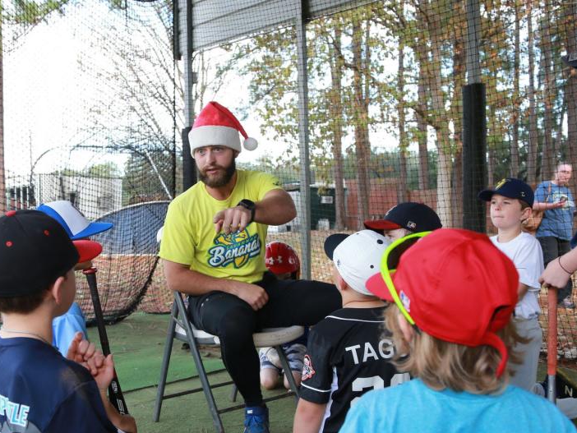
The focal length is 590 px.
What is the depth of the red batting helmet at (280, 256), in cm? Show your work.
Edge pixels: (265, 259), (299, 259)
True size ≈ 22.5 cm
Size in pixels = 299 − 265 = 34 px
Distance = focal length × true size / size in pixels = 590 × 22.5 / 34 = 390.4 cm
